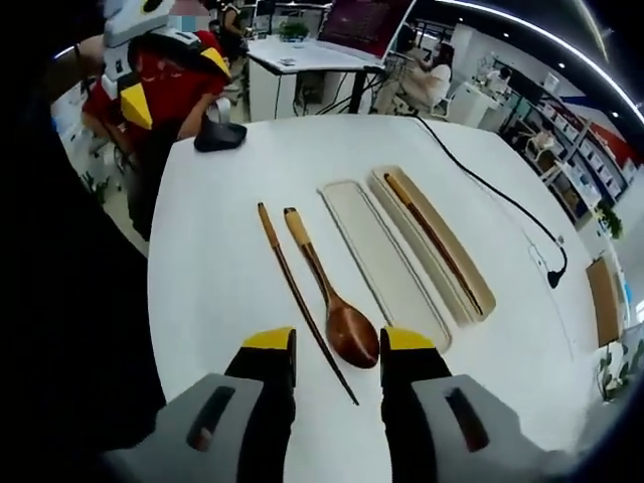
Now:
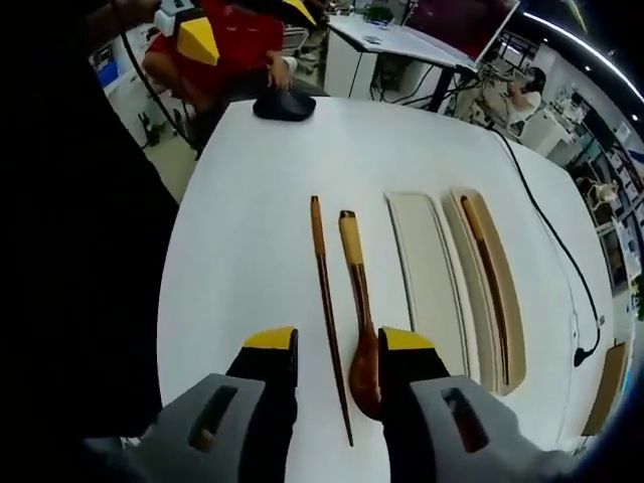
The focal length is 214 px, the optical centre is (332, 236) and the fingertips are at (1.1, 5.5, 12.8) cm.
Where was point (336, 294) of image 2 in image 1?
[296, 271]
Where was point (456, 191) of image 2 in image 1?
[378, 171]
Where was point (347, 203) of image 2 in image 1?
[287, 202]
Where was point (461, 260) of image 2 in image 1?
[396, 224]
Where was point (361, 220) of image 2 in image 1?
[302, 212]
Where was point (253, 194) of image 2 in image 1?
[209, 213]
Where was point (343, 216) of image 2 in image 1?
[287, 212]
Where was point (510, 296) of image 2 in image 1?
[453, 243]
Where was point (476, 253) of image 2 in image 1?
[408, 215]
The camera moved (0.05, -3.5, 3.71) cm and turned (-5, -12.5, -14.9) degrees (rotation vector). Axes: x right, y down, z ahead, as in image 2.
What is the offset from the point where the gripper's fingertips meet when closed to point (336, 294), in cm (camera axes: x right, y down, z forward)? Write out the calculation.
Same point in image 1: (296, 271)
Lens distortion: small
Corrected for the turn = (296, 271) rotated by (5, 12.5, 14.9) degrees = (337, 248)
Parallax in y = 248 - 294 = -46 px
Pixels from centre = 248 - 236 = 12 px
Depth = (focal length * move down - pixels from centre * move ahead) / parallax = (214 * (-3.5) - 12 * 3.71) / (-46) = (-749 - 44.52) / (-46) = -793.52 / (-46) = 17.3 cm
Right of the camera = (x - centre x) * depth / focal length = (336 - 332) * 17.3 / 214 = 0.3 cm
Down from the camera = (y - centre y) * depth / focal length = (294 - 236) * 17.3 / 214 = 4.7 cm
Offset = (right, down, depth) - fingertips = (0.3, 4.7, 17.3) - (1.1, 5.5, 12.8) = (-0.8, -0.8, 4.5) cm
Would the fingertips close on that exact spot? no
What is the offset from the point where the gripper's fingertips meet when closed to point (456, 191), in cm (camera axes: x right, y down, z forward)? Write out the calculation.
Same point in image 1: (378, 171)
Lens distortion: too large to triangulate
Depth by eye ~ 23.0 cm
Right of the camera ~ 15.4 cm
Down from the camera ~ -5.6 cm
Offset = (right, down, depth) - fingertips = (15.4, -5.6, 23.0) - (1.1, 5.5, 12.8) = (14.3, -11.1, 10.2) cm
Would the fingertips close on that exact spot? no
